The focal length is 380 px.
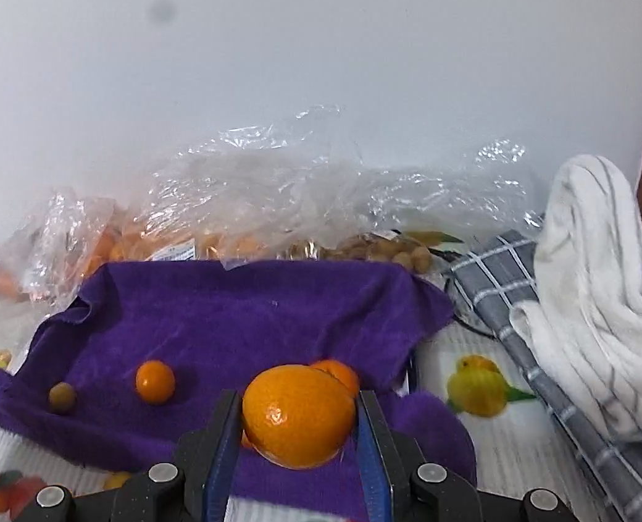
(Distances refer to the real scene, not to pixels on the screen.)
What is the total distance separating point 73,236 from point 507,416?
0.478m

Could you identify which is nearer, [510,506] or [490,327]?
[510,506]

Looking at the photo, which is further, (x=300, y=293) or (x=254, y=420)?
(x=300, y=293)

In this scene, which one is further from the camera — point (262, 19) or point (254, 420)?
point (262, 19)

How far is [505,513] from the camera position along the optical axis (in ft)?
0.205

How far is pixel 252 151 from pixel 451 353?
0.271 metres

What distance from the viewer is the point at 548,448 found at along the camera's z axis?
0.212 metres

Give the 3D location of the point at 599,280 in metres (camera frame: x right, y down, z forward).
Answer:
(0.208, 0.008, 0.230)

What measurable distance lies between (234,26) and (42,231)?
0.332 m

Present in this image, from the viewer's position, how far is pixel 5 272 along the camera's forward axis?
38.0cm

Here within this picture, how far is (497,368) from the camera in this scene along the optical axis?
28.2cm

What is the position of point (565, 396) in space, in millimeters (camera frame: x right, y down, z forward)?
(176, 89, 219)

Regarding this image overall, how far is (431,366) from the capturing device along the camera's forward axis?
289 millimetres

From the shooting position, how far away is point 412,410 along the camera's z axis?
0.714ft

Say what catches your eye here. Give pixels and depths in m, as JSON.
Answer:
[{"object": "white striped cloth", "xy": [617, 311], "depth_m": 0.207}, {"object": "fruit-printed tablecloth", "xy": [513, 459], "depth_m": 0.210}, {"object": "small brownish fruit", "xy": [63, 397], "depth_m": 0.244}]

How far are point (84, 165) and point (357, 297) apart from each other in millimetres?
404

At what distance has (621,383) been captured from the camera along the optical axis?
0.622ft

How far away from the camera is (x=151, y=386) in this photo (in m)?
0.252
